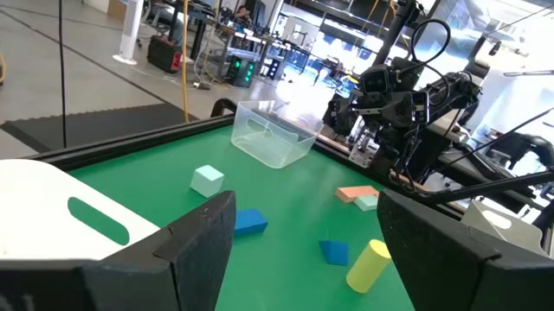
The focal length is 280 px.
Would a rightward sideways sweep of the gripper, in the camera's view, be the direction that could clip the blue block @ (x=333, y=249)? -> yes
To back off from the yellow cylinder @ (x=374, y=259), should the gripper head right or left in the camera's view? -> left
